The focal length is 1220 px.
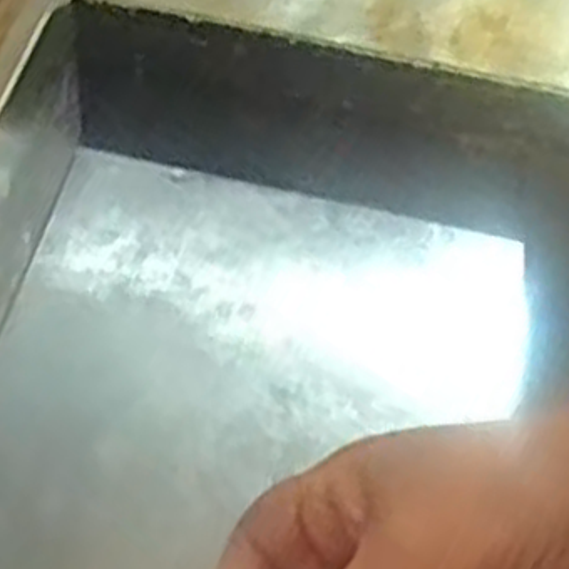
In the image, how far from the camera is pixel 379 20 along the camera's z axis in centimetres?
65.9

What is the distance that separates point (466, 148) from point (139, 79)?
18.3cm

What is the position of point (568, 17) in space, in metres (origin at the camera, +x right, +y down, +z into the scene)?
(0.159, -0.149, 0.674)

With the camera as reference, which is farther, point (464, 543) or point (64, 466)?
point (64, 466)

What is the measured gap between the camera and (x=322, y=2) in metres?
0.672

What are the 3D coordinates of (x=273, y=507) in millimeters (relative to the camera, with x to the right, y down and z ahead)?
(-3, 70, 394)

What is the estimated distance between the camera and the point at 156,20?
63.5 cm

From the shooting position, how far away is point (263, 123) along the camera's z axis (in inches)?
26.41

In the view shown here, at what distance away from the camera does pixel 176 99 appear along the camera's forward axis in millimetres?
676

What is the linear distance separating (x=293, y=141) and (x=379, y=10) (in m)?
0.086

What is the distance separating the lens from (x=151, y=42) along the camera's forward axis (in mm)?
646

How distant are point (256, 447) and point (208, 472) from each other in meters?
0.025

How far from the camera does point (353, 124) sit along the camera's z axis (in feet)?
2.147

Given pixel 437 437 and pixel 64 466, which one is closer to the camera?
pixel 437 437

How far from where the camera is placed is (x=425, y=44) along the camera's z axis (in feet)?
2.124

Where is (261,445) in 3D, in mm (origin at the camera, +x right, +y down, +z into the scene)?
(-10, 72, 554)

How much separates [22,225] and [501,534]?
12.71 inches

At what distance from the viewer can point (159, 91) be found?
2.205 feet

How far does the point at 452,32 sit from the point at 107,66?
0.190 meters

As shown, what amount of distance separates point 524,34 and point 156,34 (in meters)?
0.201
